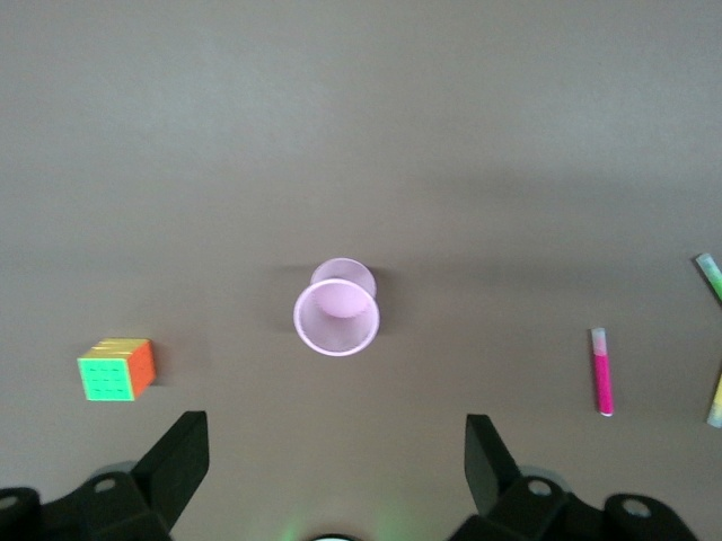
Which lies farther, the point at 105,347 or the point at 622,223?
the point at 105,347

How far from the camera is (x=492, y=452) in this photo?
0.124 m

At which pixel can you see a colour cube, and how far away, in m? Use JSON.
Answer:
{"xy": [115, 371], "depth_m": 0.540}

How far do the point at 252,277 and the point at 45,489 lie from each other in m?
0.488

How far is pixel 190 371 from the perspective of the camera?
607 millimetres

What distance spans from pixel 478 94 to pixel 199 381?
520mm

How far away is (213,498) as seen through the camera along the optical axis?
669mm

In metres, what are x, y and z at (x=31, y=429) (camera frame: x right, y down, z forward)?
(-0.492, 0.228, 0.640)

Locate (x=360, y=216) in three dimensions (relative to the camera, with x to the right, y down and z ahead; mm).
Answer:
(-5, -72, 539)

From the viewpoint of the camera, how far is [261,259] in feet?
1.832

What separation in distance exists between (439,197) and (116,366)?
0.449 meters

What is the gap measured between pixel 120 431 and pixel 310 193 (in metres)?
0.453

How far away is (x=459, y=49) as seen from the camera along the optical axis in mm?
481

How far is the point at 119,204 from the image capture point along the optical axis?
0.541 metres

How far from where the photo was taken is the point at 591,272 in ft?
1.813

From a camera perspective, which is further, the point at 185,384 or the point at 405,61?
the point at 185,384

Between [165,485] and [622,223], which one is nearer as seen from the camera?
[165,485]

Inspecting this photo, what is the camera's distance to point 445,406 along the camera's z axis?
61.3 centimetres
